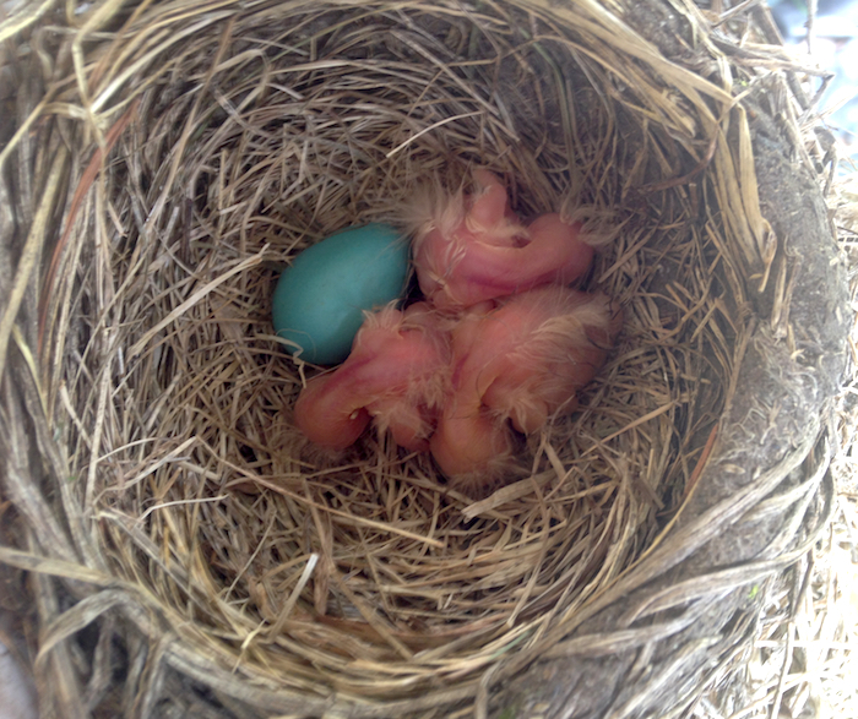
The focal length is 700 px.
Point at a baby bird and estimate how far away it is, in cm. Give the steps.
Position in the image: (519, 374)
Edge pixels: (440, 467), (585, 293)
Apparent span = sqrt((585 - 440)^2 + (467 - 293)^2) = 226 px
True span ≈ 3.9 cm
Depth = focal length * true span / apparent span = 700 * 3.9 / 226 = 12.1 cm
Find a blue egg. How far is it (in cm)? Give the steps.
Position in the image: (338, 289)
Edge pixels: (287, 348), (396, 230)
Apparent span = sqrt((396 - 287)^2 + (348 - 230)^2) = 161 px
True span ≈ 2.8 cm
Depth = focal length * true span / apparent span = 700 * 2.8 / 161 = 12.2 cm
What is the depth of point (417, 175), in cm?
13.4
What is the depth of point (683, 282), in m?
0.11
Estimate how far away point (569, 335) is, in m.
0.12
